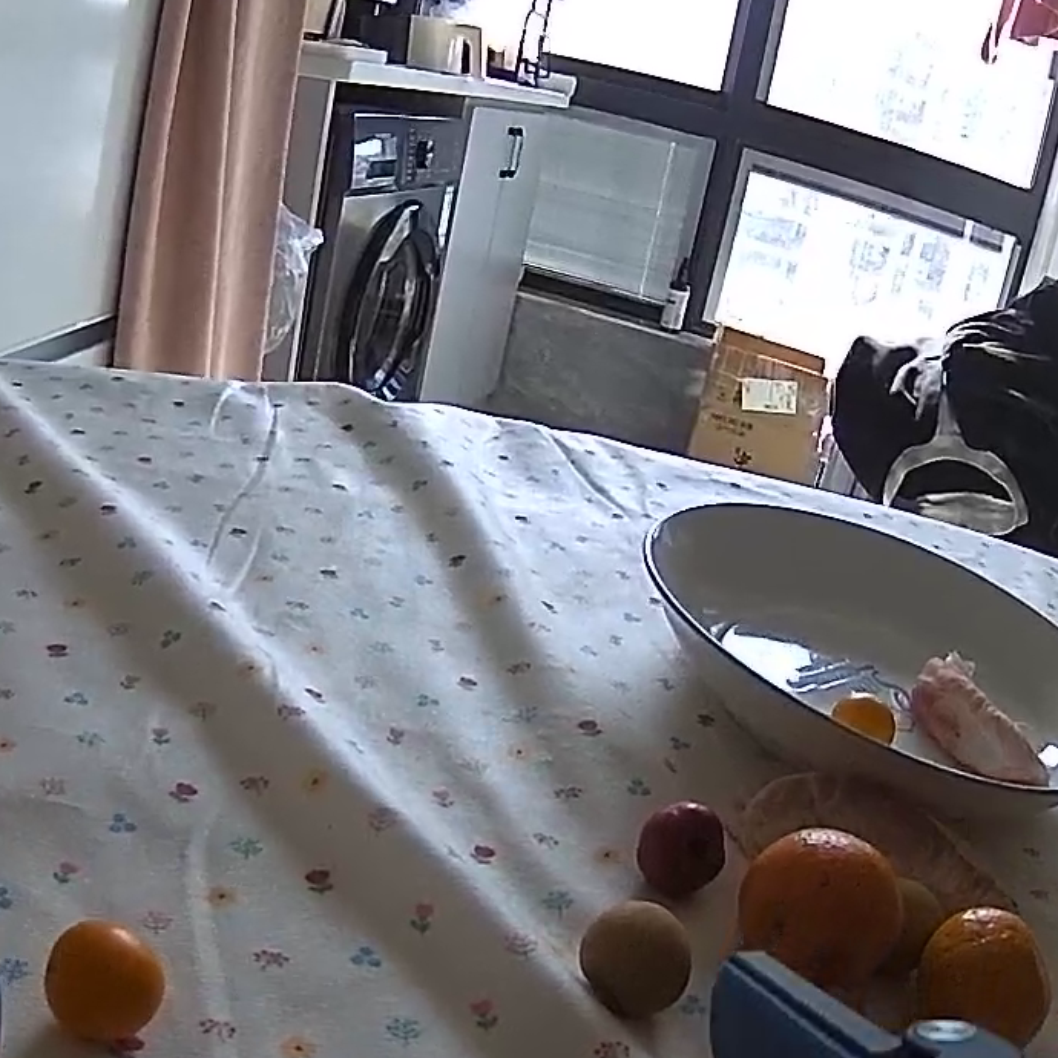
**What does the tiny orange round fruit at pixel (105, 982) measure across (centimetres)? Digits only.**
2.5

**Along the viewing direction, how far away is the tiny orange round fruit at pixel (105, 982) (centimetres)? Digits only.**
22.7

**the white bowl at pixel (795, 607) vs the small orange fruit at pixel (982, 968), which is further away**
white bowl

